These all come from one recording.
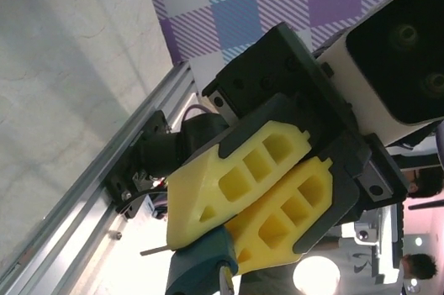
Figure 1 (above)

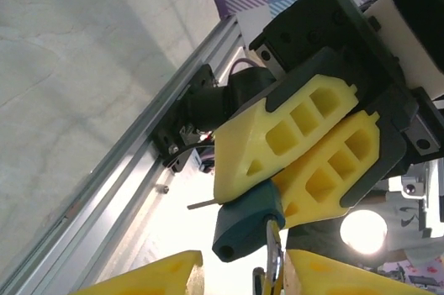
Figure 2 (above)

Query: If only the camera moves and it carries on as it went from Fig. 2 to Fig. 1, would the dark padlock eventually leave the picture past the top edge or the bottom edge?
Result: the bottom edge
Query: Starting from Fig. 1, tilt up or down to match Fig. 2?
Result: down
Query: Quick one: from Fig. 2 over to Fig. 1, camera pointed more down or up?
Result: up
